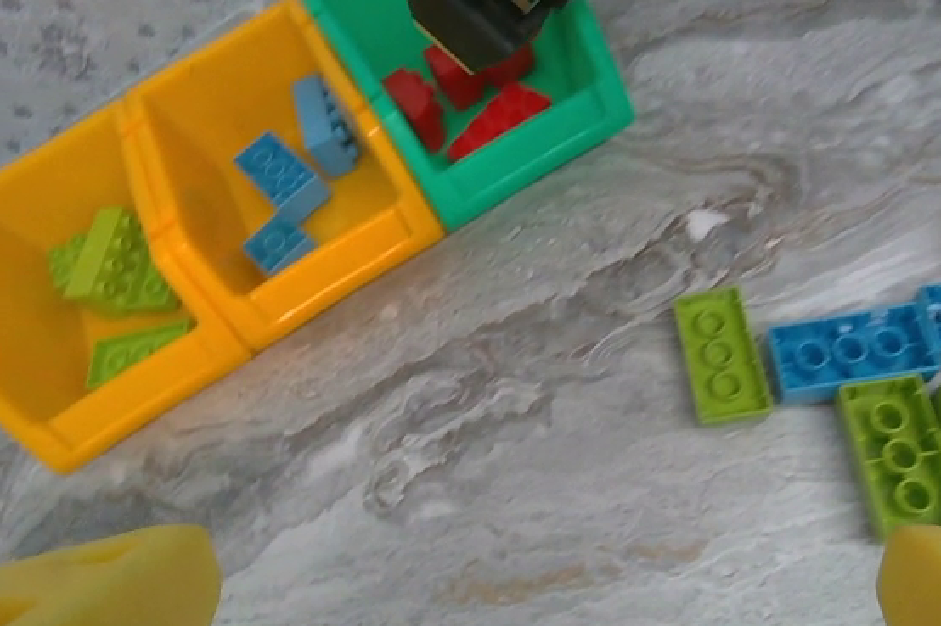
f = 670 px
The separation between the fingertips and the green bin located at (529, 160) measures 29 centimeters.
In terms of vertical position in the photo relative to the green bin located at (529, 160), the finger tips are further down.
